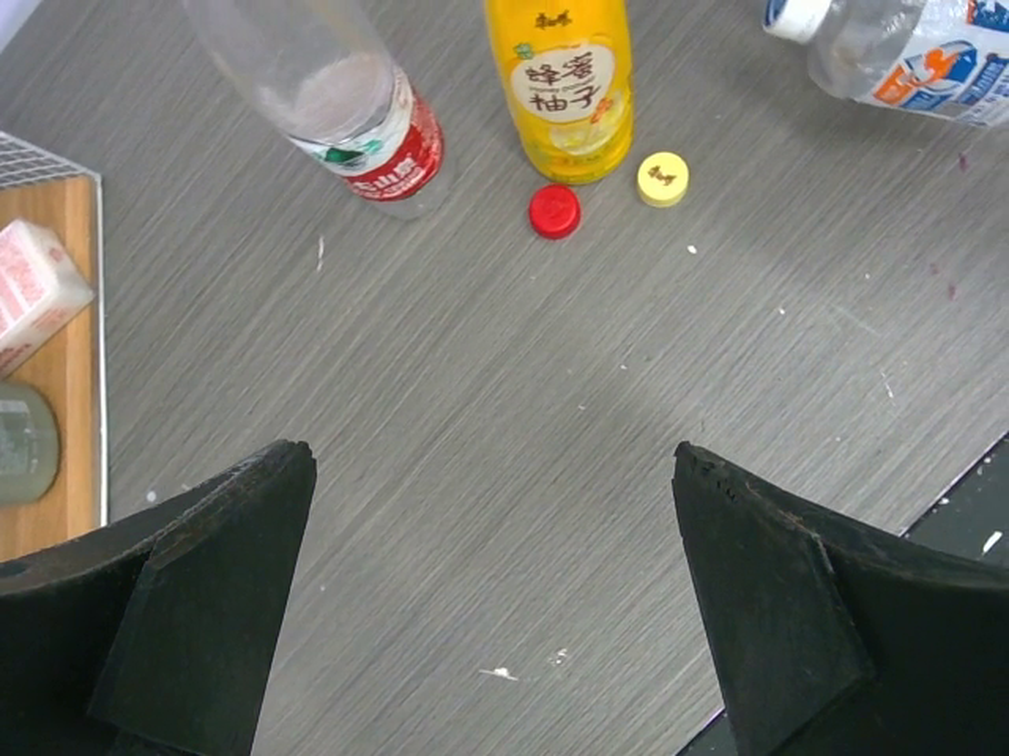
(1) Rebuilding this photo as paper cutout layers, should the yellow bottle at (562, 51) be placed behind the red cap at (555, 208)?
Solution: No.
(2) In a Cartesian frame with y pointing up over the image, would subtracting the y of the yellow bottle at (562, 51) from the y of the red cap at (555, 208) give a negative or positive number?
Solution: Negative.
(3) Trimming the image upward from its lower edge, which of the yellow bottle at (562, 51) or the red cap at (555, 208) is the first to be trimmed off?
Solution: The red cap.
